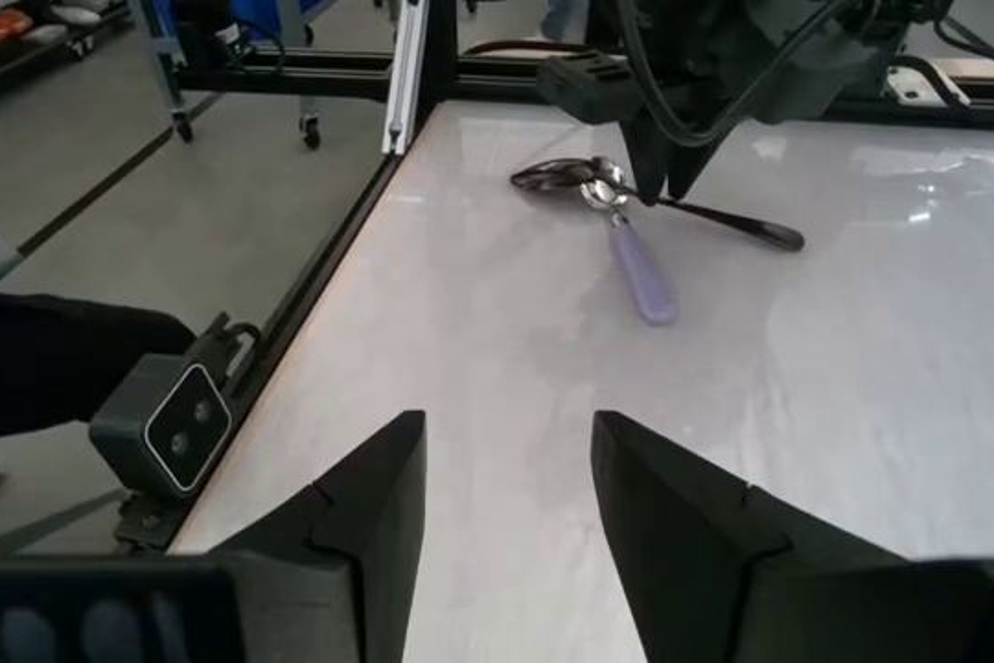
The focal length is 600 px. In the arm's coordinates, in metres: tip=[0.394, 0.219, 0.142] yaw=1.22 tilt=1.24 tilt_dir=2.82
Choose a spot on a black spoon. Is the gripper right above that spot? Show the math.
Black spoon: pixel (722, 220)
Where the gripper would land: below the image
Offset right in the image ~ 0.159 m
Offset up in the image ~ 0.288 m
Image right, in the arm's axes = (cos(yaw), sin(yaw)) = (cos(1.22), sin(1.22)) = (0.344, 0.939)
Image up, in the arm's axes = (-sin(yaw), cos(yaw)) = (-0.939, 0.344)
Move = offset right * image right + offset up * image up = 0.159 * (0.344, 0.939) + 0.288 * (-0.939, 0.344) = (-0.216, 0.248) m
Target = tip + move = (0.394, 0.219) + (-0.216, 0.248) = (0.178, 0.467) m
Distance to move = sqrt((-0.216)**2 + 0.248**2) = 0.329 m
Lined up (within 0.02 m)? 0.329 >= 0.02, so no
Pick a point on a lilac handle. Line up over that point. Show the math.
Lilac handle: pixel (643, 279)
Where the gripper would land: below the image
Offset right in the image ~ 0.093 m
Offset up in the image ~ 0.231 m
Image right, in the arm's axes = (cos(yaw), sin(yaw)) = (cos(1.22), sin(1.22)) = (0.344, 0.939)
Image up, in the arm's axes = (-sin(yaw), cos(yaw)) = (-0.939, 0.344)
Move = offset right * image right + offset up * image up = 0.093 * (0.344, 0.939) + 0.231 * (-0.939, 0.344) = (-0.185, 0.167) m
Target = tip + move = (0.394, 0.219) + (-0.185, 0.167) = (0.209, 0.386) m
Distance to move = sqrt((-0.185)**2 + 0.167**2) = 0.249 m
Lined up already (within 0.02 m)? 0.249 >= 0.02, so no
